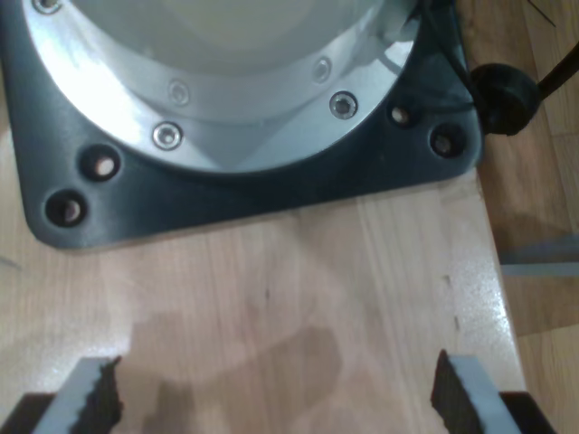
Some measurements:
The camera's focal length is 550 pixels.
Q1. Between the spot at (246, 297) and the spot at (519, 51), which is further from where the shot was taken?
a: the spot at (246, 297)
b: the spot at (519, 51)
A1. b

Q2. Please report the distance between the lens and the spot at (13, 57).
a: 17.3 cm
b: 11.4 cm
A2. a

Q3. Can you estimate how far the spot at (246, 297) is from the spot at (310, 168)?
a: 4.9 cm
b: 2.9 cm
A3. a

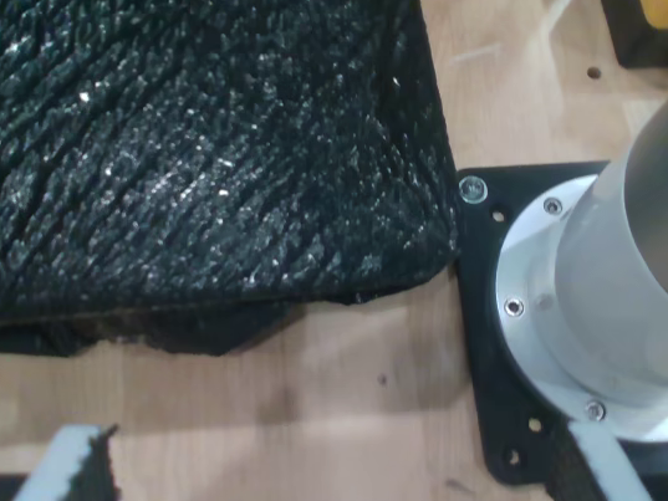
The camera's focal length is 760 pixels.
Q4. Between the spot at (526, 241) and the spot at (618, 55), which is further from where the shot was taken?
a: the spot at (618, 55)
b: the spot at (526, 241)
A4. a

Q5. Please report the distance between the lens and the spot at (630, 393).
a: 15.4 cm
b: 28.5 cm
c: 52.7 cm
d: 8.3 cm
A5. b

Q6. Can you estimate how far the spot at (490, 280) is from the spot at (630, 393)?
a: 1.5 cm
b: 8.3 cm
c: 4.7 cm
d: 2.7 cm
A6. b

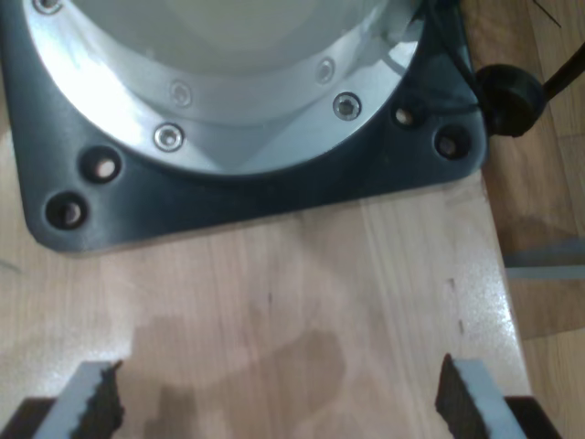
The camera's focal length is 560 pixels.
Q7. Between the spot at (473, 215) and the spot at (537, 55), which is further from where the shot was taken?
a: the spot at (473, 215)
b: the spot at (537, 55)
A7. b

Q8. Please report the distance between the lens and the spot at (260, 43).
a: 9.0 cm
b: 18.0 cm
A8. a

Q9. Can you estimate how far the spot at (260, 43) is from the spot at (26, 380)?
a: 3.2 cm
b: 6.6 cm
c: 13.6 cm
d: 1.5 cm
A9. c

